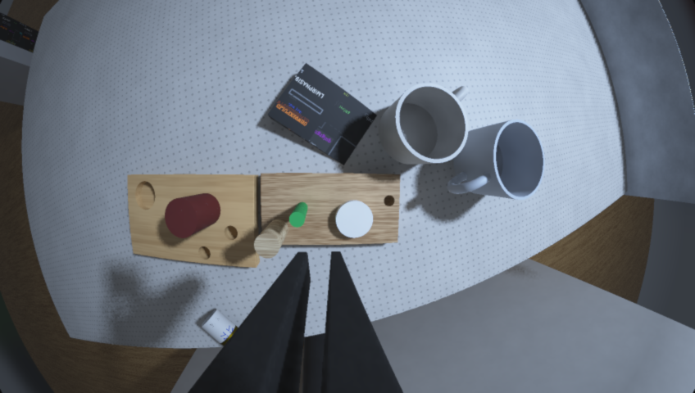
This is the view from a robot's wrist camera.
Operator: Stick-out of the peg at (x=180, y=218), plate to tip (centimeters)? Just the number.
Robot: 5.6
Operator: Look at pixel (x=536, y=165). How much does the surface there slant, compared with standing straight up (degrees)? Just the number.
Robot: 0
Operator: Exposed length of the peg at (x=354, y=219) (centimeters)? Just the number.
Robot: 1.0
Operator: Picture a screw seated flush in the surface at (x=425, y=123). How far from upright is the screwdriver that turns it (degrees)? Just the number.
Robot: 0
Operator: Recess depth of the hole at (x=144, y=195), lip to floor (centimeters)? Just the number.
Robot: 1.2
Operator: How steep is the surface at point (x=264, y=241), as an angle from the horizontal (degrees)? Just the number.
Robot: 0
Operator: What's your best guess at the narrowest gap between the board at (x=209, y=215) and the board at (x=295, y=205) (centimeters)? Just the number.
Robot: 0.7
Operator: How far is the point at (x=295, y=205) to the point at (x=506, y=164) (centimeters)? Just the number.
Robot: 27.3
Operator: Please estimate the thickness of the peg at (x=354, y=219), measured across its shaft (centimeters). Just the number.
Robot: 3.7
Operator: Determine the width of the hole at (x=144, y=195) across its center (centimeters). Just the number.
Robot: 3.4
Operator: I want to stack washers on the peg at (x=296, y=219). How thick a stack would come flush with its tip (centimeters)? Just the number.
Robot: 6.7
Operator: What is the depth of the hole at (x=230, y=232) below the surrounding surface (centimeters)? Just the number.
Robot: 1.6
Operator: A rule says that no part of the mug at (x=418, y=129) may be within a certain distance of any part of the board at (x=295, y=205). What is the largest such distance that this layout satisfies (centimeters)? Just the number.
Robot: 1.4
